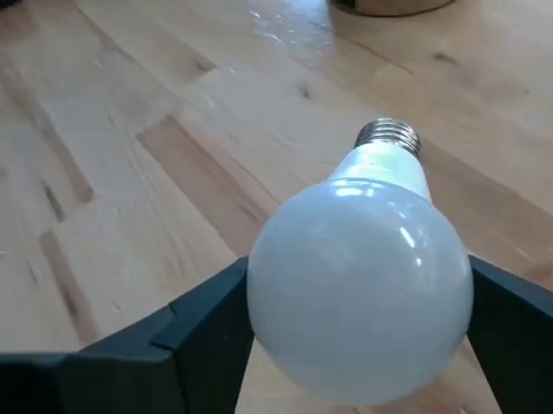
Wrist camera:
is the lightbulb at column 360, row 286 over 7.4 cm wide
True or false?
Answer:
False.
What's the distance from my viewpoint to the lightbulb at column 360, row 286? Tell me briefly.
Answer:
7.8 cm, roughly.
